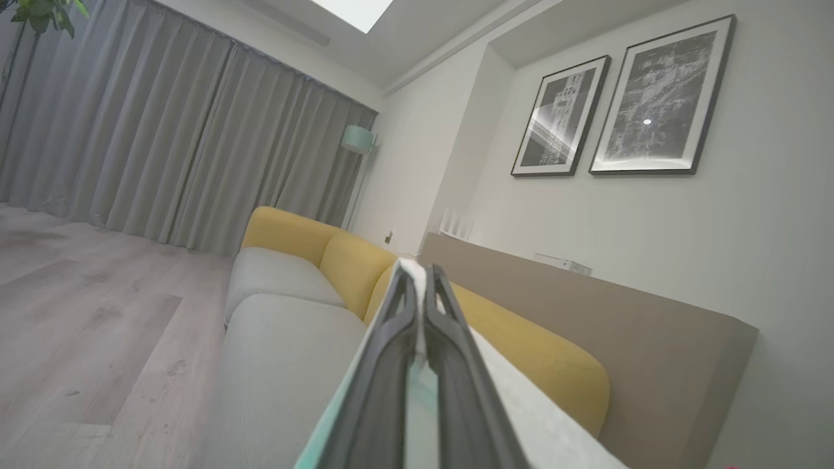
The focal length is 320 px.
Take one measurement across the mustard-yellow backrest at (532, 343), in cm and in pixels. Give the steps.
True size: about 54.8 cm
Edges: (474, 293), (607, 408)
Apparent size = sqrt((607 - 474)^2 + (408 - 293)^2) = 176 px
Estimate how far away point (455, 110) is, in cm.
214.9
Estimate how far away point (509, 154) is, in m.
1.984
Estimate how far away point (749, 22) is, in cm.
103.6
